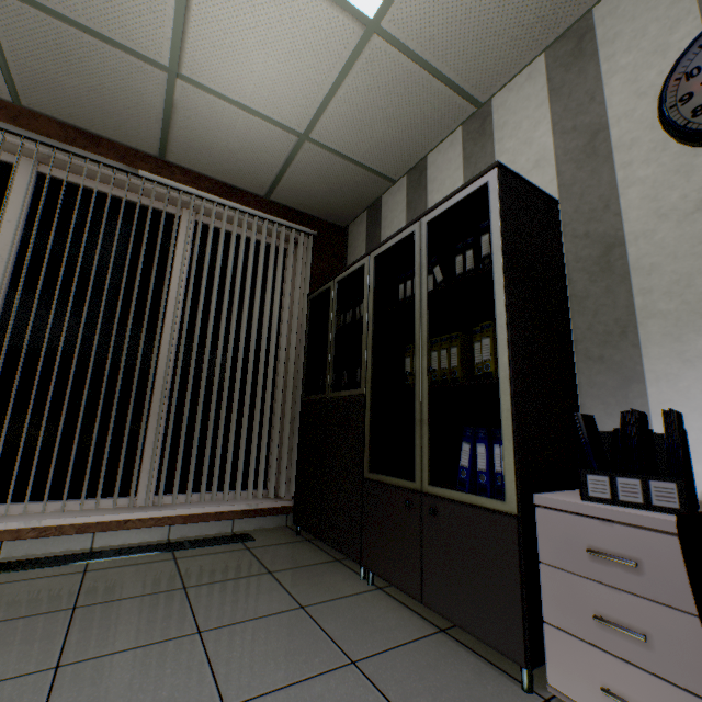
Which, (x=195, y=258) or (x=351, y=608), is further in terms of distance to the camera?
(x=195, y=258)

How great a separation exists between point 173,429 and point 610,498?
3.15 m

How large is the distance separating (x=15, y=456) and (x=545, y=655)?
11.2 feet

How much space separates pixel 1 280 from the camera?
8.02 feet

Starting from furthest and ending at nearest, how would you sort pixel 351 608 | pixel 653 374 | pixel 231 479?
1. pixel 231 479
2. pixel 351 608
3. pixel 653 374

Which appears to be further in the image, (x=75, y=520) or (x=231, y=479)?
(x=231, y=479)

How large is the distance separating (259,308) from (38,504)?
7.73ft

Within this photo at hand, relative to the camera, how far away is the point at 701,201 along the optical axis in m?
1.47

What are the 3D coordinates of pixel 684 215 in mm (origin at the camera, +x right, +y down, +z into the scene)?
(1439, -584, 1513)

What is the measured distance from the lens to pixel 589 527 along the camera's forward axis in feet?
3.83

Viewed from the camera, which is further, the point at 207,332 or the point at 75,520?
the point at 207,332

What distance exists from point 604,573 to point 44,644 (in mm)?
2159

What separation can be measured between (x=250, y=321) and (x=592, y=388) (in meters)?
3.01

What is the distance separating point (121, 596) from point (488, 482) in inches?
79.3

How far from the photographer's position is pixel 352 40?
7.21ft

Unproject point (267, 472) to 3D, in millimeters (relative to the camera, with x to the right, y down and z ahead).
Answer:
(-839, 1211, 3508)

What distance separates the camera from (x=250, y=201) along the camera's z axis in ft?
12.1

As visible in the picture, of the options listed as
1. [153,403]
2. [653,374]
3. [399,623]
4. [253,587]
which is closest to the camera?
[653,374]

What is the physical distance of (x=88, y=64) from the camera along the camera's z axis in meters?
2.41

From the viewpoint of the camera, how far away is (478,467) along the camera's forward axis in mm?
1763

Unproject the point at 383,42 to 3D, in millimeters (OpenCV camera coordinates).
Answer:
(203, -1938, 2203)

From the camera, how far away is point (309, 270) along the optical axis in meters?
3.76

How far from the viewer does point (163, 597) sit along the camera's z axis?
6.15 feet
